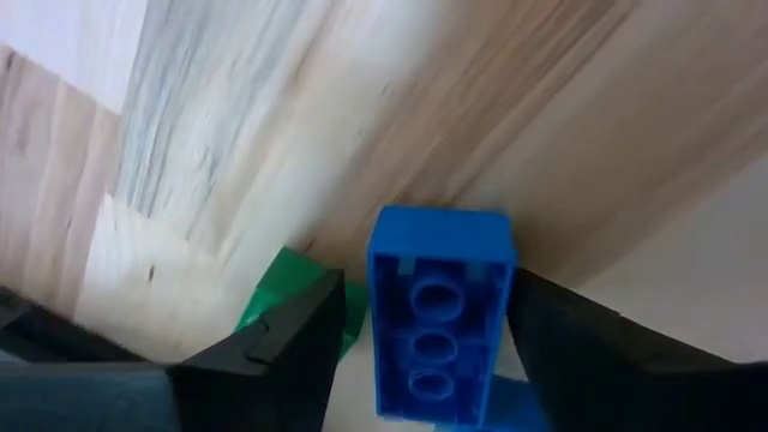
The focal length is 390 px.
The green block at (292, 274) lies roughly 1.6 inches from the fingertips.
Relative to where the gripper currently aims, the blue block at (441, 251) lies 0.1 inches right and 0.8 inches up.
